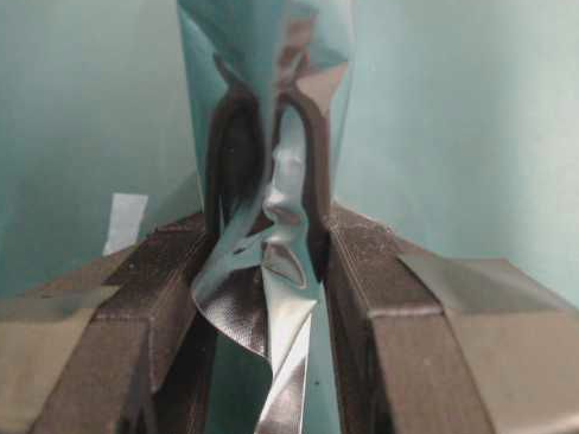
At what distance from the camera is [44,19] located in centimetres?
16.6

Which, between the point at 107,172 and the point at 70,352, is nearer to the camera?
the point at 70,352

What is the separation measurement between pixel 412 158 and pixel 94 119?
0.066 meters

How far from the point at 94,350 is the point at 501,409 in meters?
0.044

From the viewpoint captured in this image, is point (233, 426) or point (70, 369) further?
point (233, 426)

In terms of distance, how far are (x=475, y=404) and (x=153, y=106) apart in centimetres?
10.4

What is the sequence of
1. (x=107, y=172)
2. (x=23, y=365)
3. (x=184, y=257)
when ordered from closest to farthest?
(x=23, y=365) < (x=184, y=257) < (x=107, y=172)

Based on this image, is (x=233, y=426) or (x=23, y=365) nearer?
(x=23, y=365)

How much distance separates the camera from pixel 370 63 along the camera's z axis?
0.163 meters

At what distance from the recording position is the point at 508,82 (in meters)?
0.161

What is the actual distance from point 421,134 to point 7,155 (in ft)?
0.278

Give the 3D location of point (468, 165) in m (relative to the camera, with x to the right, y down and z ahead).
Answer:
(0.036, -0.010, 0.153)

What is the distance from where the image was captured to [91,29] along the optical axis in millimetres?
166

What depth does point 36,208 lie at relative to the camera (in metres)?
0.148

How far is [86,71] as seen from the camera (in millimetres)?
161

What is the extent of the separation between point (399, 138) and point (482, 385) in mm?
86

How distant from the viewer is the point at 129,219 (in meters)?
0.148

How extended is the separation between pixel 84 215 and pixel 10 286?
0.063 ft

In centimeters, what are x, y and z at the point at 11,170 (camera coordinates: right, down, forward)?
(-5.6, -0.9, 15.2)

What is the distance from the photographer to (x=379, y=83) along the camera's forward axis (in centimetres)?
16.1

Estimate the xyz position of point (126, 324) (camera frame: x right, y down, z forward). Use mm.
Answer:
(-19, 13, 90)

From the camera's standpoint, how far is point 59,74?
160mm

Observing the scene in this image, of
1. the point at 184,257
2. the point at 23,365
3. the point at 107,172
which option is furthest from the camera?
the point at 107,172
